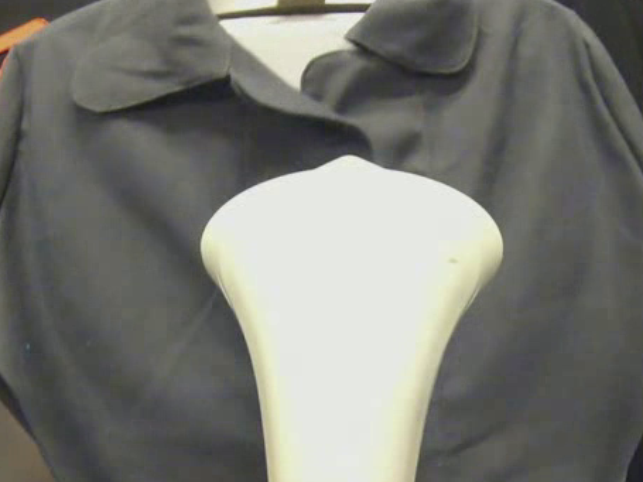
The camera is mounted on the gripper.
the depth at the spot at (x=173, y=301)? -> Estimated at 9.5 inches.
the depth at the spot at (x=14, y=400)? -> Estimated at 8.3 inches.
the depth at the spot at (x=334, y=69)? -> Estimated at 9.8 inches.
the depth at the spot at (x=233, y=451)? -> Estimated at 9.5 inches.
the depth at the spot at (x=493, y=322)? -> Estimated at 9.5 inches.
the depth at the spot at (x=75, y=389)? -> Estimated at 9.1 inches.
